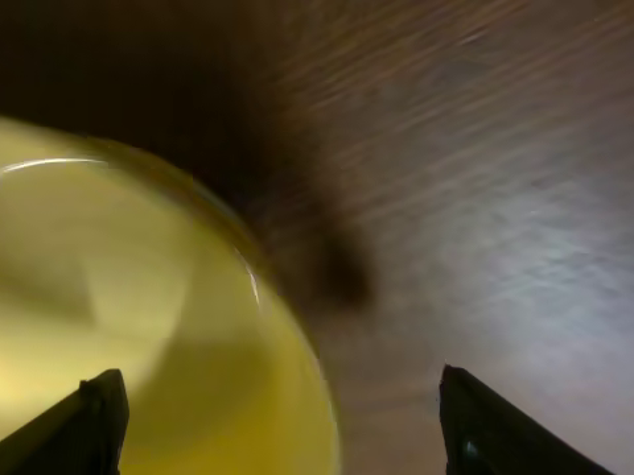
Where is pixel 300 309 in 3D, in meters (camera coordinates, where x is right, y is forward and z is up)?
(-0.005, 0.115, -0.019)

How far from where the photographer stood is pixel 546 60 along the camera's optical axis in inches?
3.74

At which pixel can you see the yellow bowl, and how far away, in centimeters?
(28,290), 10.6 centimeters

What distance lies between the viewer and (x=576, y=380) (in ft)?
0.424

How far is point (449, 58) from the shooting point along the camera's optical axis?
0.306 ft

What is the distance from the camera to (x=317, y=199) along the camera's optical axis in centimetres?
10.3

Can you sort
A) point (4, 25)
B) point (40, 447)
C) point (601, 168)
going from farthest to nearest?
point (601, 168)
point (4, 25)
point (40, 447)

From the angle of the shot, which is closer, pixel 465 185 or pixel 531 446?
pixel 531 446

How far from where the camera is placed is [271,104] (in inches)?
3.71

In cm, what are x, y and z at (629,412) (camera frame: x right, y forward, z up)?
(9.1, 13.5, -5.1)

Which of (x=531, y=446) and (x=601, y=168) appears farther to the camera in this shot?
(x=601, y=168)

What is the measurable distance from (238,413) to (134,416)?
0.103 feet

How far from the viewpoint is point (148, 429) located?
0.124 metres

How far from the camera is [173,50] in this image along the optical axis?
0.290ft

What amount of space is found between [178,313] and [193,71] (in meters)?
0.061

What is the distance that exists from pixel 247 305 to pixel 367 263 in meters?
0.033

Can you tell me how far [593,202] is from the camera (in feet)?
0.355

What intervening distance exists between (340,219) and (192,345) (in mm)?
53
